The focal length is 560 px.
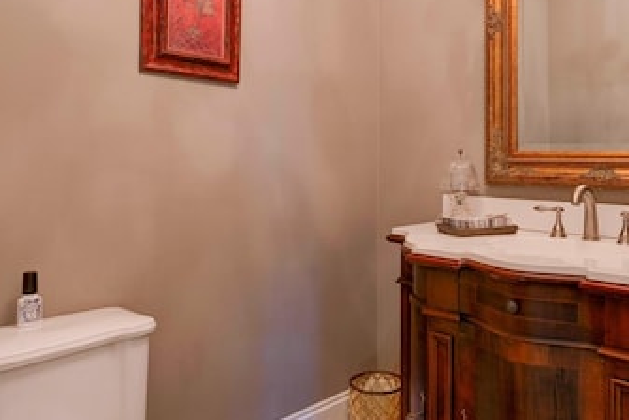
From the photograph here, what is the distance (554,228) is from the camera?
1.76 metres

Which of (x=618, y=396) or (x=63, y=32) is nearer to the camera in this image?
(x=618, y=396)

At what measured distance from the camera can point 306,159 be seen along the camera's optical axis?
2208 millimetres

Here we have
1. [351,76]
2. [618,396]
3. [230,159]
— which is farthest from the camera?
[351,76]

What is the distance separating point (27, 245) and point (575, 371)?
140 cm

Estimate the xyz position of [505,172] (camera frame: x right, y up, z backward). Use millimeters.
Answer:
(713, 140, -2005)

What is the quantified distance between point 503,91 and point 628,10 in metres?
0.50

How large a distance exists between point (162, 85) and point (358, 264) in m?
1.12

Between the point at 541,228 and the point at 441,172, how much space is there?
48 centimetres

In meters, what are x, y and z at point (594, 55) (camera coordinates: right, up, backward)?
(0.95, 0.52, -1.76)

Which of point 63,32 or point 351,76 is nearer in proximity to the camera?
point 63,32

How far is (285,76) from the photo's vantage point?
211cm

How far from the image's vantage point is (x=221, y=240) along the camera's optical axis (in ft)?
6.50

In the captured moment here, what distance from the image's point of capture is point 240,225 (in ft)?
6.65

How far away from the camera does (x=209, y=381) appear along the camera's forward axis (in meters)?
1.99

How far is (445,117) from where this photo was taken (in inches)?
86.9

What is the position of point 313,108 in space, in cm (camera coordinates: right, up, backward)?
(0, 41, -222)

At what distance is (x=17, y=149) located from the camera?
1548 mm

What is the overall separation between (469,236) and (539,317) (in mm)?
512

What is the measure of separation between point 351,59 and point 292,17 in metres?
0.34

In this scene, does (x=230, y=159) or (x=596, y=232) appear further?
(x=230, y=159)

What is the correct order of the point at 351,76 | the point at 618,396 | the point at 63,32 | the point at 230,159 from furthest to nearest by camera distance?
the point at 351,76, the point at 230,159, the point at 63,32, the point at 618,396

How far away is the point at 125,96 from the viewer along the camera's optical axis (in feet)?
5.67
